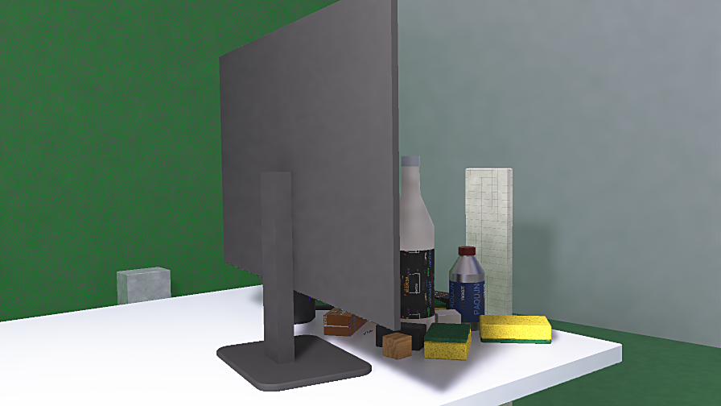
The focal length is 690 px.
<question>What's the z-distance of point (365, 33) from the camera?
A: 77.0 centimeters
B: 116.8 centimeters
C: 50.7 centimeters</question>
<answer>A</answer>
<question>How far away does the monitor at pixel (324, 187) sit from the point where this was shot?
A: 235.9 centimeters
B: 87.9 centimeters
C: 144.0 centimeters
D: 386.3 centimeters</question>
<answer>B</answer>
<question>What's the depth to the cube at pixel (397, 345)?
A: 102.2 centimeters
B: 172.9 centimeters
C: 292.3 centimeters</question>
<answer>A</answer>
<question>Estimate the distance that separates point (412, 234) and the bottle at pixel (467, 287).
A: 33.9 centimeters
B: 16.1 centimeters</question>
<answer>B</answer>
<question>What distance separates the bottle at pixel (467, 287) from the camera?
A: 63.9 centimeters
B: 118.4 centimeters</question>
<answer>B</answer>
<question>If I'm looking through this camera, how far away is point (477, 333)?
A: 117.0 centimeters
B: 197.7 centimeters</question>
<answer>A</answer>
